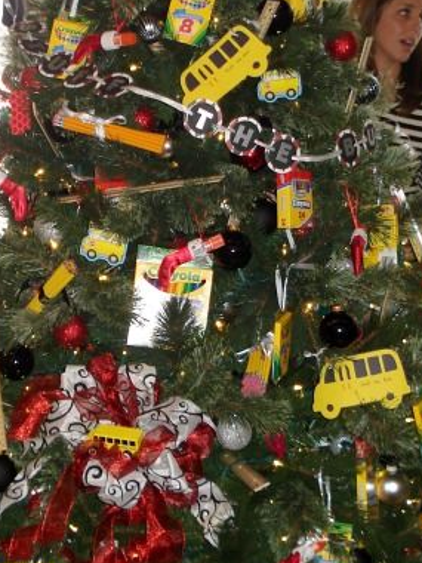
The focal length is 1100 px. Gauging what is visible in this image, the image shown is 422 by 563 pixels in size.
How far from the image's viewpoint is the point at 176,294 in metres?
1.77

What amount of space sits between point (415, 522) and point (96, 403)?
59 cm

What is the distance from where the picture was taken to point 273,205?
1.84 metres

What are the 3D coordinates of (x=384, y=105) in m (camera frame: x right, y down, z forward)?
(0.31, -0.32, 2.00)

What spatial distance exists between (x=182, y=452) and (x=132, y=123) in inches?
21.5

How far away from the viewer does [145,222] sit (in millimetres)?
1770

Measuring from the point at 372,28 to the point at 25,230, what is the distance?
4.44 ft

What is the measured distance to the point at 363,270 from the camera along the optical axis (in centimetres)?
184

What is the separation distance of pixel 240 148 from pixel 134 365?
39 cm

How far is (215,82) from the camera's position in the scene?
1.75 meters

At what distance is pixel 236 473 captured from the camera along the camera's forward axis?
182 centimetres

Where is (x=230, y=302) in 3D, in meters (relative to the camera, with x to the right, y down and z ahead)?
(0.03, 0.04, 1.87)

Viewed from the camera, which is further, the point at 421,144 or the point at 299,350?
the point at 421,144

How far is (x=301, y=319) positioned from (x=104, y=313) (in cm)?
33

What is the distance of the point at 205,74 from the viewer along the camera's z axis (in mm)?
1755

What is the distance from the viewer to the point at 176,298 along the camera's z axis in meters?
1.75

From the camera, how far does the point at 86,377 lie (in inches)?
71.2

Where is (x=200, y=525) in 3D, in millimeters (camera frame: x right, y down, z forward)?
(-17, 406, 1839)

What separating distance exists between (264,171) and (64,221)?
340mm

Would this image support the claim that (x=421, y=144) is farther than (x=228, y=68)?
Yes
